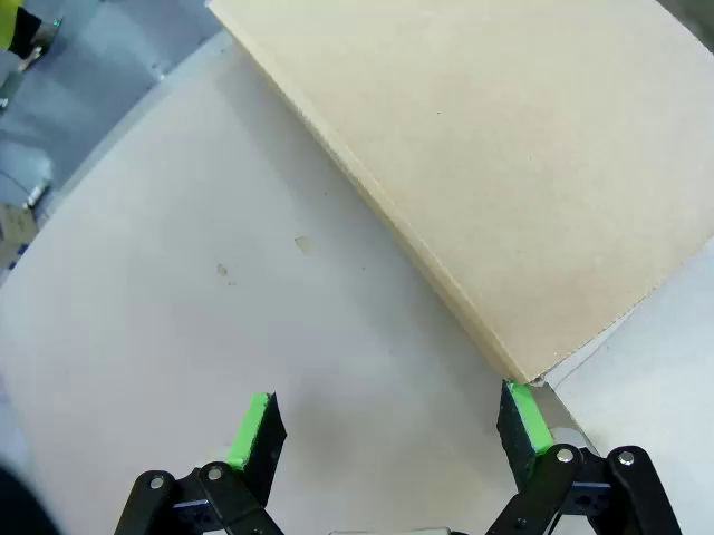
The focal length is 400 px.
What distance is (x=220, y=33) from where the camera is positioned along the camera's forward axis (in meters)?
1.35

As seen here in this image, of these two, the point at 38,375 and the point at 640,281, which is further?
the point at 38,375

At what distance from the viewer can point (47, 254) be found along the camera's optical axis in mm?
310

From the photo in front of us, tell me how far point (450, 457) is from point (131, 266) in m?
0.27

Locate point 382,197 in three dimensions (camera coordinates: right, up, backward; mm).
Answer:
(9, 27, -143)

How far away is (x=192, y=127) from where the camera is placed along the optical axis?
0.29m

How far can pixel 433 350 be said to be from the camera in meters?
0.23

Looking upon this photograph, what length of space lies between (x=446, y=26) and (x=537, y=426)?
143mm

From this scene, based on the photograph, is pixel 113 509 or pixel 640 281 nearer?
pixel 640 281

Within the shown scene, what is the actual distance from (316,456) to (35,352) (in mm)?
297

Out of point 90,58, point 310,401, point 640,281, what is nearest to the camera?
point 640,281

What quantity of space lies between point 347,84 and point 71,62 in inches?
71.78

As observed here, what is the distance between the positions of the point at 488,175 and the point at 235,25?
0.15 meters

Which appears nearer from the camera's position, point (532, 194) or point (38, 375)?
point (532, 194)

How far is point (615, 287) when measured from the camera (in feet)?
0.37

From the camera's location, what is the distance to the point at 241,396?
9.96 inches

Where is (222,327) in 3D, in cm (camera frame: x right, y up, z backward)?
(-9.1, -3.6, -26.2)

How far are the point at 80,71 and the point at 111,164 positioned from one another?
155.9 centimetres

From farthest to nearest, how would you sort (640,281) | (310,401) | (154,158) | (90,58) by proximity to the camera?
(90,58) → (154,158) → (310,401) → (640,281)

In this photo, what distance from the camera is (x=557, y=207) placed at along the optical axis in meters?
0.12

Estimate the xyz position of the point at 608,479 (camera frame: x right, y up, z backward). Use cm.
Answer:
(6.4, -5.3, -8.0)

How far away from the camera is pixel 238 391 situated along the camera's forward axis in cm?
25.4

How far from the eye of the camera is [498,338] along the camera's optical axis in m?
0.12
